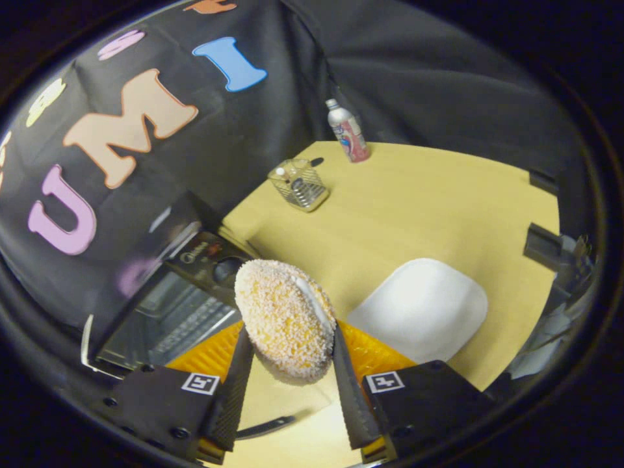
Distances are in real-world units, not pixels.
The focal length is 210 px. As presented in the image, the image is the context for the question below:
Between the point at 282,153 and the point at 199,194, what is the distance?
1.057ft

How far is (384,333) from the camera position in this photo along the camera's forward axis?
0.704ft

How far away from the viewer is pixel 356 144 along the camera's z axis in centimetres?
47.5

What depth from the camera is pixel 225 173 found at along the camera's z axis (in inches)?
24.00

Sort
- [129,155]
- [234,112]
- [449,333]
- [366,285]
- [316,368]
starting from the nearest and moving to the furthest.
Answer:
1. [316,368]
2. [449,333]
3. [366,285]
4. [129,155]
5. [234,112]

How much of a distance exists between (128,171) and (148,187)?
9.2 cm

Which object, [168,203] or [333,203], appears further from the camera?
[168,203]

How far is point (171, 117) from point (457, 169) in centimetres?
73.6

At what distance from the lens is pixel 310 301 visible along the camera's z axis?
0.367 ft

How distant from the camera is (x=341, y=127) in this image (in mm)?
445

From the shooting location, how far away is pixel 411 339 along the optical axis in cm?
19.5

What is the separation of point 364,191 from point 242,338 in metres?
0.39

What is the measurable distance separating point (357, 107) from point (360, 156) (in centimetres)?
52.6

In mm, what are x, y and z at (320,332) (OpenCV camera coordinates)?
(5, 59, 102)

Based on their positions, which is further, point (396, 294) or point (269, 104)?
point (269, 104)

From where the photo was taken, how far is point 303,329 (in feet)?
0.33

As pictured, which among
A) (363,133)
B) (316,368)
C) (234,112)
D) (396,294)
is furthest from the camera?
(363,133)

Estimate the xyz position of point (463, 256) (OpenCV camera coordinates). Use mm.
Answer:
(207, 32, 234)

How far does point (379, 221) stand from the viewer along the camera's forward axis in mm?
349

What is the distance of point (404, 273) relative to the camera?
0.26m

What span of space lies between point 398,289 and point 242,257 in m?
0.19

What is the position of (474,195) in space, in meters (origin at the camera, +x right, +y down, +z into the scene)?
(0.282, -0.078, 0.283)

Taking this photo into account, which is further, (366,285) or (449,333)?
(366,285)
